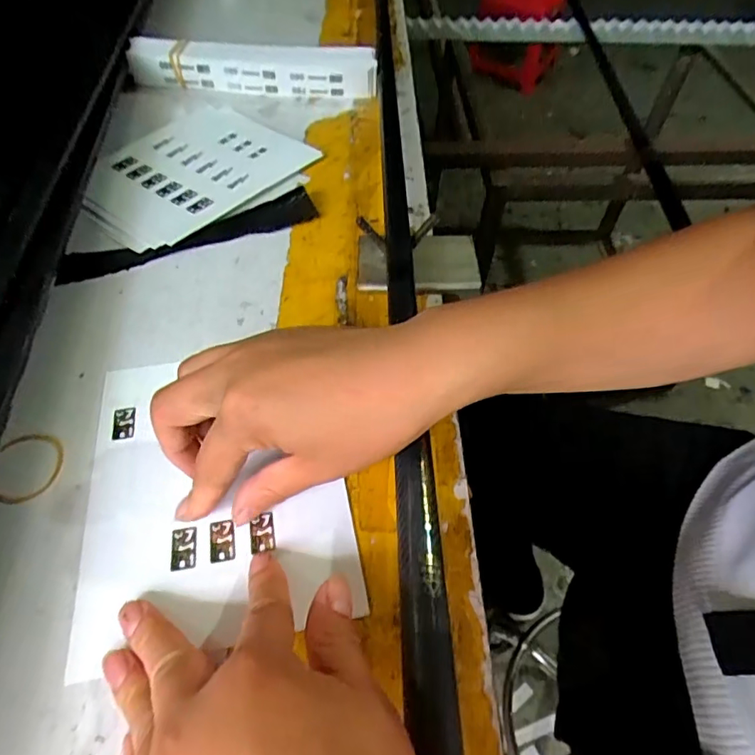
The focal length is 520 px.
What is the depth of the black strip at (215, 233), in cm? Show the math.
Edges: (56, 276), (312, 201)
Real size ≈ 19.6 cm
Apparent size = √((312 - 56)² + (276 - 201)²) = 267 px
Depth = focal length · real size / apparent size = 520 · 19.6 / 267 = 38.2 cm
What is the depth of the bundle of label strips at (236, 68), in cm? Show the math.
Edges: (128, 64), (375, 75)
Real size ≈ 24.3 cm
Apparent size = √((375 - 128)² + (75 - 64)²) = 247 px
Depth = focal length · real size / apparent size = 520 · 24.3 / 247 = 51.2 cm
